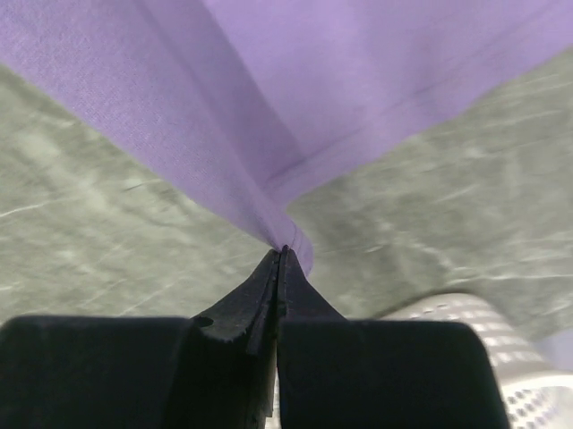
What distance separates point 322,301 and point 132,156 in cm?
12.3

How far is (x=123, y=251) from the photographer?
0.659 ft

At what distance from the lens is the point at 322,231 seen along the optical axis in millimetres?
217

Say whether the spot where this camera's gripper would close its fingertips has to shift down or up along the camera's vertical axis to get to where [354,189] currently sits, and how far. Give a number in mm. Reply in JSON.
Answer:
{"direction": "up", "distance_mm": 31}

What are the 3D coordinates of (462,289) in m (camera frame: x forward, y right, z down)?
(0.286, 0.138, 0.063)

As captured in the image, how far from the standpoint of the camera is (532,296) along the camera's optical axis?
31.3 centimetres

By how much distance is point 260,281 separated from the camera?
10.5 cm

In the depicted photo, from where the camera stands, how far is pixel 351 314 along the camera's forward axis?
0.926ft

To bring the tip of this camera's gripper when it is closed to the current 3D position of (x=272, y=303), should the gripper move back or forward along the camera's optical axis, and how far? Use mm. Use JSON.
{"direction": "back", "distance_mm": 59}

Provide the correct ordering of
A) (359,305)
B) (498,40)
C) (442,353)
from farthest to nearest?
(359,305)
(498,40)
(442,353)

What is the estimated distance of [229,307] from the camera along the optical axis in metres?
0.084

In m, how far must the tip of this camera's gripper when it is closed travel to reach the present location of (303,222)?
0.063

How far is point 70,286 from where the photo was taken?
0.211 m

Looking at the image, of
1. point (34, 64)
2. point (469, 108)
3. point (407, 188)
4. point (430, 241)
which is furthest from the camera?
point (430, 241)

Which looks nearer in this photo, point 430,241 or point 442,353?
point 442,353

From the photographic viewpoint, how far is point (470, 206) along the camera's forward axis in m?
0.225

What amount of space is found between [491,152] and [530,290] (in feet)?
0.573

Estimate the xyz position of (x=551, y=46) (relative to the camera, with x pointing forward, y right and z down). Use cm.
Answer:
(16.4, 12.1, -7.8)

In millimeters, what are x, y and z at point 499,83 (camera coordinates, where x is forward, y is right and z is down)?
(172, 101, -64)

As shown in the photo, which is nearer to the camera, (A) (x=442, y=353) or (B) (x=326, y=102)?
(A) (x=442, y=353)

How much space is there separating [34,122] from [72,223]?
5.7cm

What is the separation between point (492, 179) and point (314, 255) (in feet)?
0.391

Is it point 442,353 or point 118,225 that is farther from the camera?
point 118,225

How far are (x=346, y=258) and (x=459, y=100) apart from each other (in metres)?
0.117

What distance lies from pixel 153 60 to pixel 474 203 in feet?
0.652

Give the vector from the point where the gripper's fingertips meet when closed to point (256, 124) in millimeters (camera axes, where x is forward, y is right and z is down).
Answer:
(16, -12, -60)

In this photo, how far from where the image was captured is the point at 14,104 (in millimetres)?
141
